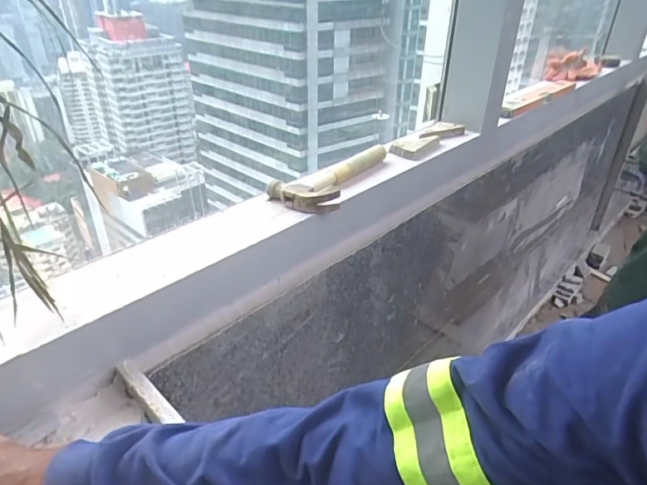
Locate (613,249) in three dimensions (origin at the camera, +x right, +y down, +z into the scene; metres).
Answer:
(1.451, 0.036, 2.327)

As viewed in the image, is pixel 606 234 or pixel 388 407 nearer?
pixel 388 407

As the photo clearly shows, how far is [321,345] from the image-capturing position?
0.80 metres

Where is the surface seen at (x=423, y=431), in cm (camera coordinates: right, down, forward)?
(6.1, 11.4, 28.0)

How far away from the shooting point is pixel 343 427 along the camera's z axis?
1.102ft

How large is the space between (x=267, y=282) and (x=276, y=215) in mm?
107

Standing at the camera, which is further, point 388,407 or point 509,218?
point 509,218

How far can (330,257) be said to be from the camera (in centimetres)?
81.0

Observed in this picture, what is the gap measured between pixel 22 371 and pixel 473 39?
1.12m

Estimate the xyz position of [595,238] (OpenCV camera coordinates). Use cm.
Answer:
(131.8, -1.8, 225.6)

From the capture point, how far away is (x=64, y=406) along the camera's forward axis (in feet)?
1.75

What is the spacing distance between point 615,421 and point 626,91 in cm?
188.9

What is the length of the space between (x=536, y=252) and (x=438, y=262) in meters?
0.76

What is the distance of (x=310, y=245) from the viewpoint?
2.497ft

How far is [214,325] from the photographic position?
66.8 centimetres

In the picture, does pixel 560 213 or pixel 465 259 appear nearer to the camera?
pixel 465 259

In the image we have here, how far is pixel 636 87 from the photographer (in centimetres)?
172.9

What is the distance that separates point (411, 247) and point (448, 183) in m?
0.22

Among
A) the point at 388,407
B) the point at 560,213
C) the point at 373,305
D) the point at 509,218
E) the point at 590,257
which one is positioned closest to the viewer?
the point at 388,407

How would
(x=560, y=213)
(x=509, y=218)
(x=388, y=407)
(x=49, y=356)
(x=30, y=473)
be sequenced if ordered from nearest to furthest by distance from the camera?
(x=388, y=407) < (x=30, y=473) < (x=49, y=356) < (x=509, y=218) < (x=560, y=213)

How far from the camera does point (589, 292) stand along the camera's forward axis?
207.8cm

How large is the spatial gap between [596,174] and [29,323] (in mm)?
1941

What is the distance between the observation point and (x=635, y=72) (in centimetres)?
170.1
